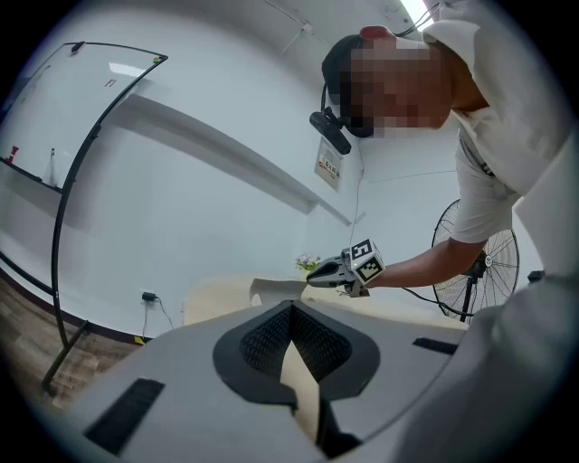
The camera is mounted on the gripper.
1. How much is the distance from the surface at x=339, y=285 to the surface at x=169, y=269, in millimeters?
approx. 918mm
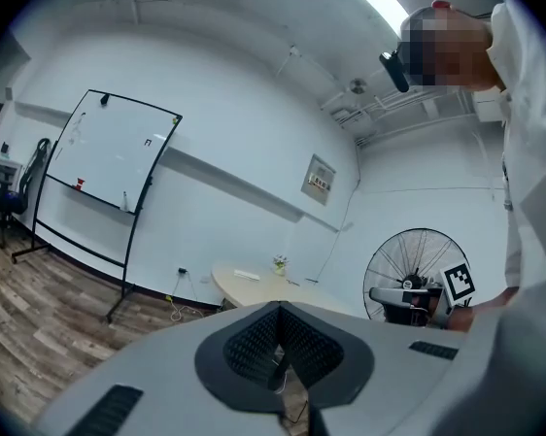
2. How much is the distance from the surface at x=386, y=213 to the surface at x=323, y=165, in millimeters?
approx. 1026mm
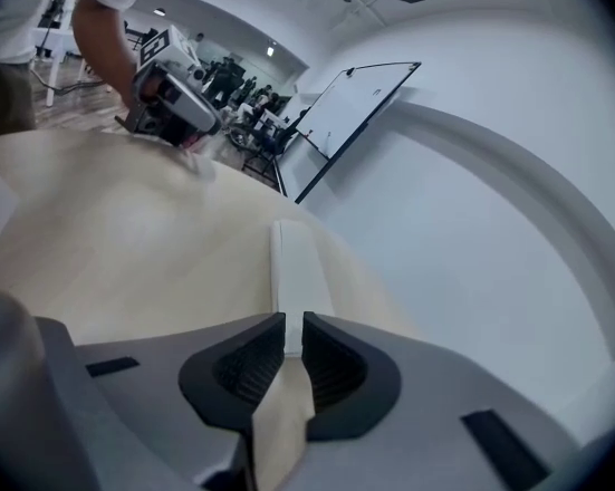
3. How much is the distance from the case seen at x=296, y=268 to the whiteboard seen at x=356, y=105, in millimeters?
approx. 1320mm
